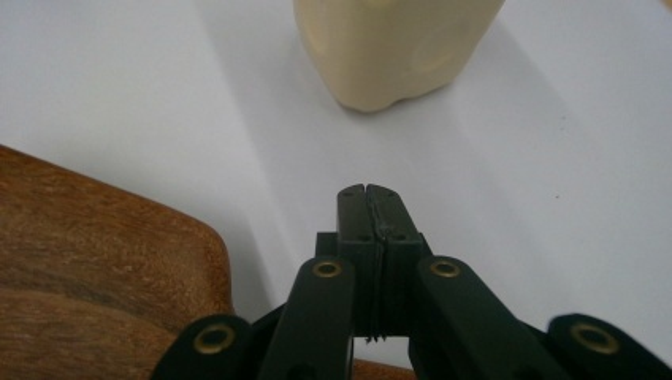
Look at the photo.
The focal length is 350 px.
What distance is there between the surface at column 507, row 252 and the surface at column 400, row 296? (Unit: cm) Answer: approximately 11.0 cm
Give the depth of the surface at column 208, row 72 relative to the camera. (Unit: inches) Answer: approximately 7.8 in
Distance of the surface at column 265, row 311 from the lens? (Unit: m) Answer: approximately 0.150 m
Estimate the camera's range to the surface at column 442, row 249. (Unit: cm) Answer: approximately 16.4 cm
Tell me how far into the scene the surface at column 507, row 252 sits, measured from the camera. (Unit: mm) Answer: approximately 166 mm
